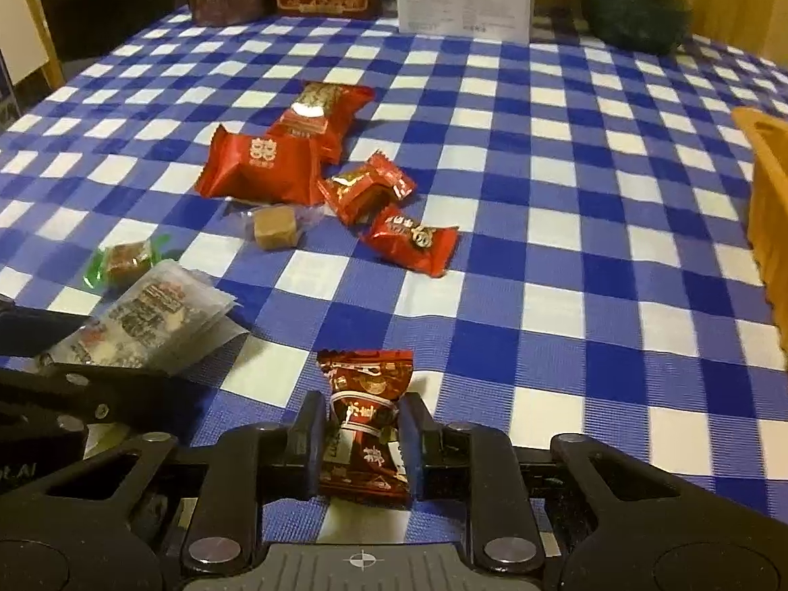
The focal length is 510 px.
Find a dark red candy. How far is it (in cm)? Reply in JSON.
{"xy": [364, 417], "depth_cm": 14.0}
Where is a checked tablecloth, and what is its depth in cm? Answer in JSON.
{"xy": [565, 235], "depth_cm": 23.8}
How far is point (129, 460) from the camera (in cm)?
8.1
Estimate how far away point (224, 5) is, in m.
0.492
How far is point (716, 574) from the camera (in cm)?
4.4
